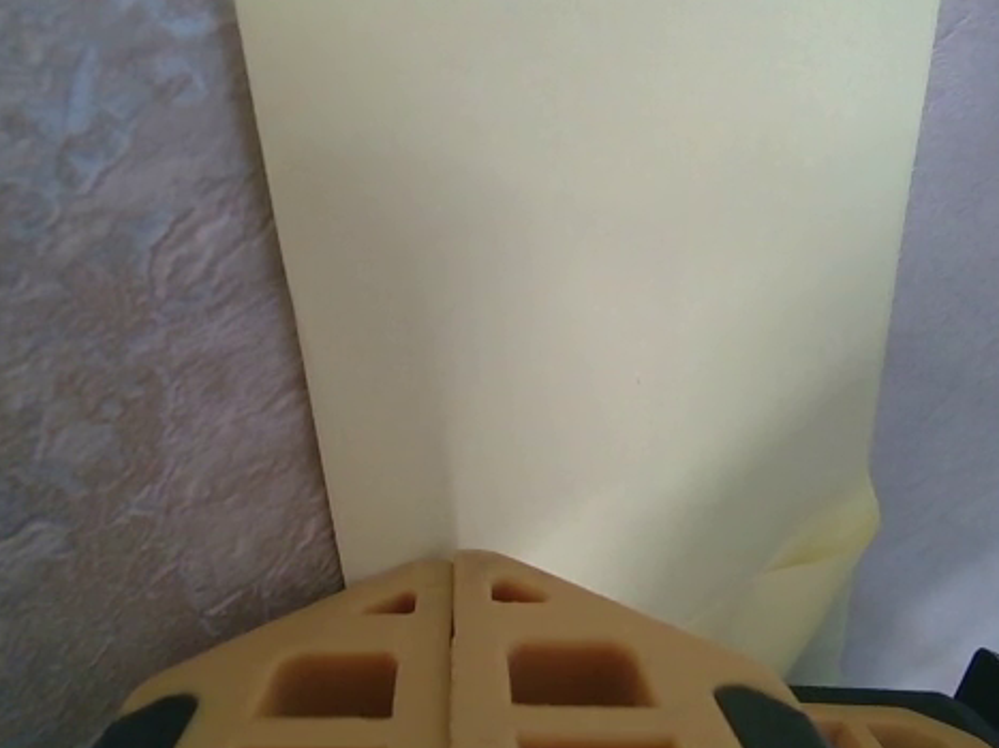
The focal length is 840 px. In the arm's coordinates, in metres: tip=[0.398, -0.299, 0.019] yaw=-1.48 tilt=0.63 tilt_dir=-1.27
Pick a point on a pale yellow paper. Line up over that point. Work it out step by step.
Pale yellow paper: pixel (589, 169)
Spot straight below the gripper: (445, 588)
Error right in the picture ≈ 0.016 m
Error up in the picture ≈ 0.047 m
Picture right, in the arm's axes = (cos(yaw), sin(yaw)) = (cos(-1.48), sin(-1.48)) = (0.091, -0.996)
Picture up, in the arm's axes = (-sin(yaw), cos(yaw)) = (0.996, 0.091)
Move = error right * picture right + error up * picture up = 0.016 * (0.091, -0.996) + 0.047 * (0.996, 0.091) = (0.048, -0.012) m
Goal = tip + move = (0.398, -0.299) + (0.048, -0.012) = (0.446, -0.311) m
Length of the move = sqrt(0.048^2 + (-0.012)^2) = 0.049 m
Lined up before moving (within 0.02 m)? 0.049 >= 0.02, so no
